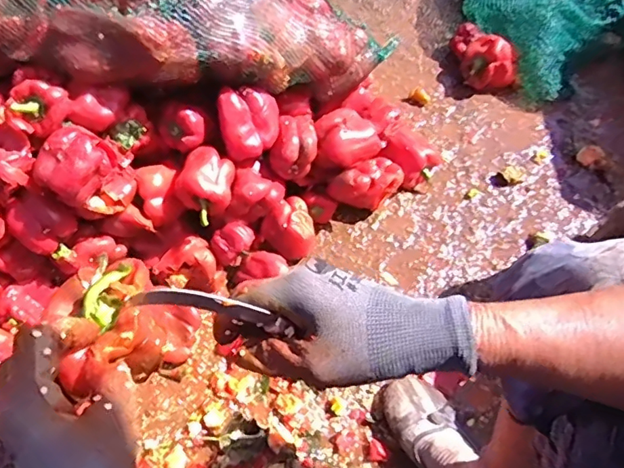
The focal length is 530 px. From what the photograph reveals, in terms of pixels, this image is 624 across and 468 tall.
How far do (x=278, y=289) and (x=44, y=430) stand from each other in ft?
0.495

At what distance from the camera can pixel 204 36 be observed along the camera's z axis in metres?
0.666

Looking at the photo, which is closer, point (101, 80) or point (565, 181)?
point (101, 80)

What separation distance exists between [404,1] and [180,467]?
101.0 cm

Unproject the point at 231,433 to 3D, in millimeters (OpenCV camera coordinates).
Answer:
(-111, 272, 709)

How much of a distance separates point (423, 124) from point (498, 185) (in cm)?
17.3

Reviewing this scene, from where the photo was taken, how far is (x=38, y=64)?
0.669 metres

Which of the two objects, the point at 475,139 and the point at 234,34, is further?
the point at 475,139

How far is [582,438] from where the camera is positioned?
393 millimetres

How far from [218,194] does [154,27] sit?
228mm

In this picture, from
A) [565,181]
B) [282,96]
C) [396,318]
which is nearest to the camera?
[396,318]

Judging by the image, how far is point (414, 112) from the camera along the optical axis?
3.327ft

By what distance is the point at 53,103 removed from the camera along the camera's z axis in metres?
0.617

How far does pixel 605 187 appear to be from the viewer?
95.7 cm

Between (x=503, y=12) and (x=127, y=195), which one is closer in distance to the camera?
(x=127, y=195)

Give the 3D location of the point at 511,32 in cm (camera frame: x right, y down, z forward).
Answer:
(37.0, -37.8, 105.0)

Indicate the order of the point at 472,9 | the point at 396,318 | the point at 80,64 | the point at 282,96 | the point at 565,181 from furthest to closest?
the point at 472,9
the point at 565,181
the point at 282,96
the point at 80,64
the point at 396,318

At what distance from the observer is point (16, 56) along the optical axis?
0.664 m

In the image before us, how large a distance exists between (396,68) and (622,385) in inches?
33.41

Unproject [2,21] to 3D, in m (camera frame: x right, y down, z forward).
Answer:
(-0.371, -0.255, 0.605)

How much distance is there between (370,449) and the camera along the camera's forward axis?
28.67 inches

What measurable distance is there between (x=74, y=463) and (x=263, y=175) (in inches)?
22.65

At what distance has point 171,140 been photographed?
0.767 m
